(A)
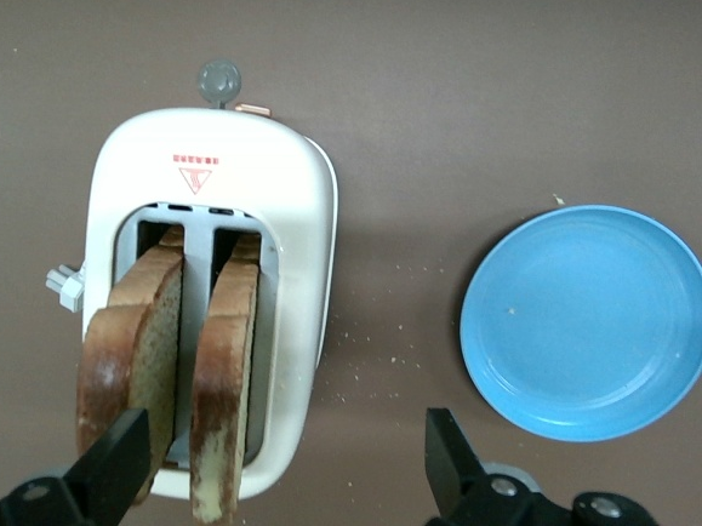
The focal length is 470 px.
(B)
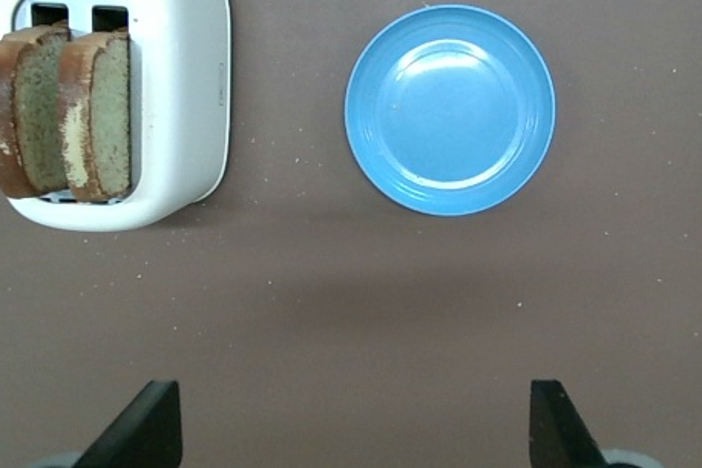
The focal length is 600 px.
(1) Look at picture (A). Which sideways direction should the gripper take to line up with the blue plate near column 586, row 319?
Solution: right
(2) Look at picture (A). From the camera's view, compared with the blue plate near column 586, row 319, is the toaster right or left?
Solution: left
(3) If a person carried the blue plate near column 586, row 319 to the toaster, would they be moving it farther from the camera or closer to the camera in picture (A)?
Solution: closer
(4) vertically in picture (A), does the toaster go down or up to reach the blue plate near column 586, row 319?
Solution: down
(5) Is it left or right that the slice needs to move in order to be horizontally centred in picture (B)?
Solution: right
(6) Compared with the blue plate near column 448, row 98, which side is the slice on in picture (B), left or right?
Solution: left
